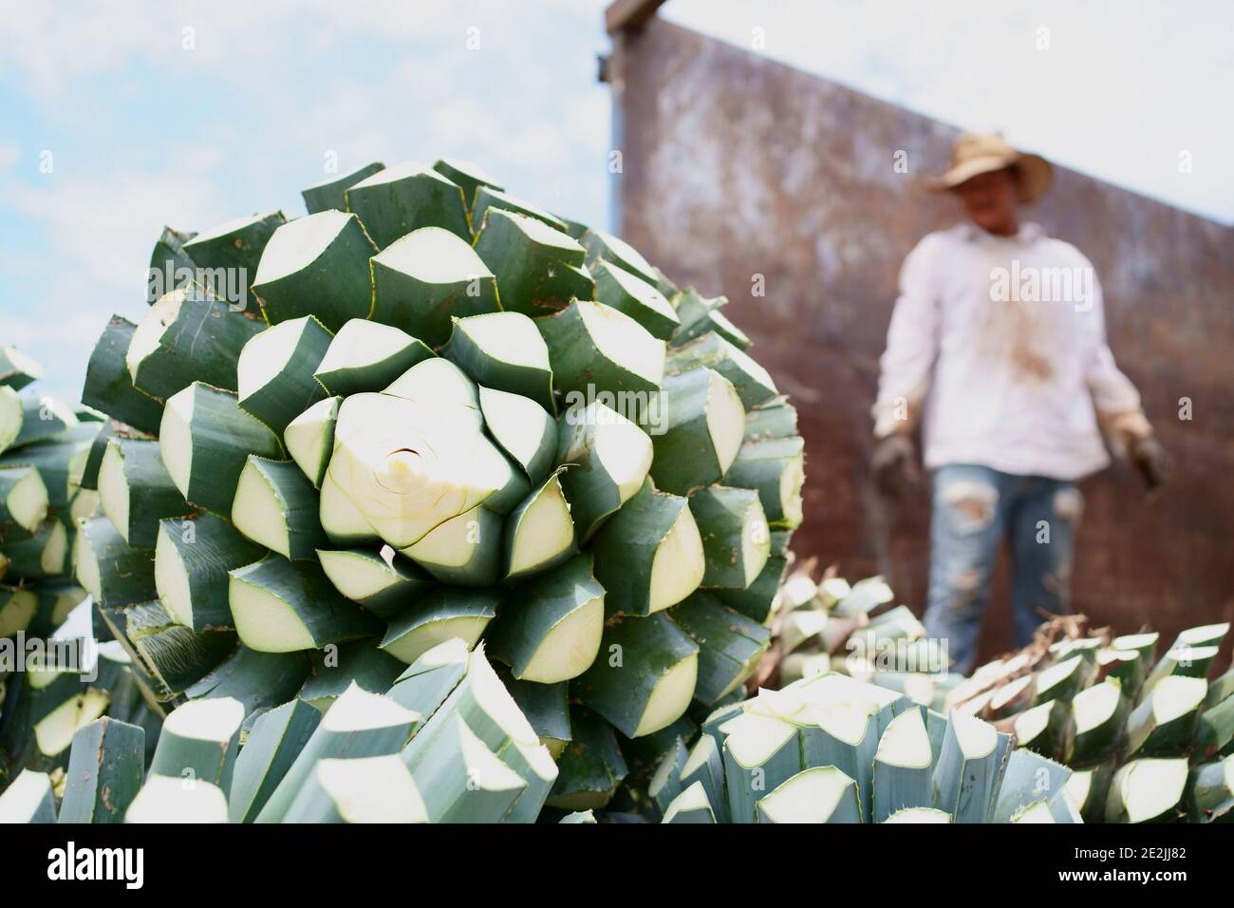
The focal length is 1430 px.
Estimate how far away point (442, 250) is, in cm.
129.1
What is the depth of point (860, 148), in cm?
413.2
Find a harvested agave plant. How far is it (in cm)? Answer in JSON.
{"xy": [851, 765], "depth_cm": 120.4}
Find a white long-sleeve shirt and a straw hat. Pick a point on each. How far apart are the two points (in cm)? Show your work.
White long-sleeve shirt: at (1002, 354), depth ≈ 382.6 cm
Straw hat: at (995, 160), depth ≈ 400.4 cm
Difference in the image plane ≈ 56.0 cm
Depth difference = 400.4 − 382.6 = 17.8 cm
Distance = √(difference in the image plane² + depth difference²) = √(56.0² + 17.8²) = 58.8 cm
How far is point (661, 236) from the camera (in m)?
3.691
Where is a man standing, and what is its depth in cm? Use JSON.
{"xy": [1002, 394], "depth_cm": 382.6}
